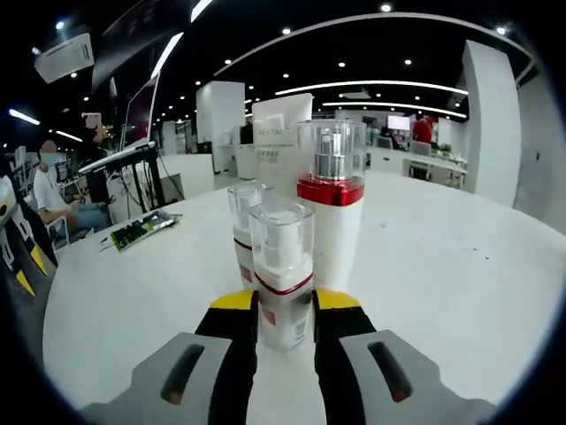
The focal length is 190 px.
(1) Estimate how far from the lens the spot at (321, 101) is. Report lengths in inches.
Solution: roughly 198.5 inches
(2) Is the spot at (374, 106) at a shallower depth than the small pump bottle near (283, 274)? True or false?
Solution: false
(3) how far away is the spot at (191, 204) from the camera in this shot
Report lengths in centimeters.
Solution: roughly 44.7 centimeters
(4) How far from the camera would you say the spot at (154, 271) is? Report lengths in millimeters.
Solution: roughly 204 millimeters
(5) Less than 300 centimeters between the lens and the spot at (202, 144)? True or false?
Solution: false
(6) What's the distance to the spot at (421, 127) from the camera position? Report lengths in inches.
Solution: roughly 106.1 inches
